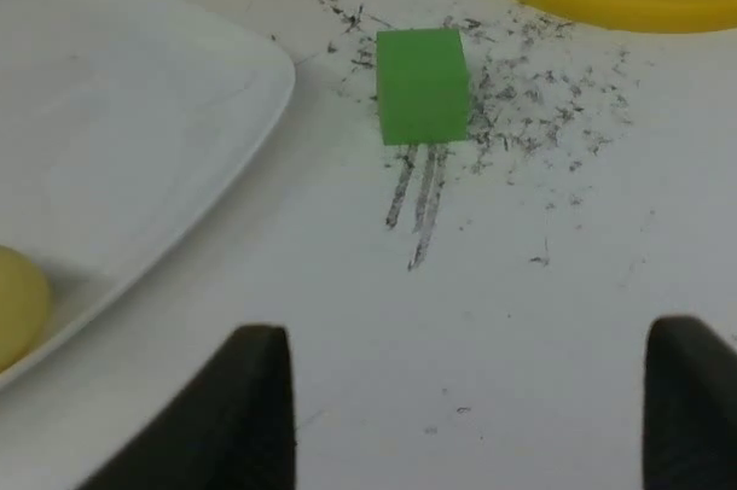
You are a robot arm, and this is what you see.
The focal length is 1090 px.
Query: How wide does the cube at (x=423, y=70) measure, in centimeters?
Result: 3.6 centimeters wide.
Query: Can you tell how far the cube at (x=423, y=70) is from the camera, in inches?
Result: Looks like 17.2 inches.
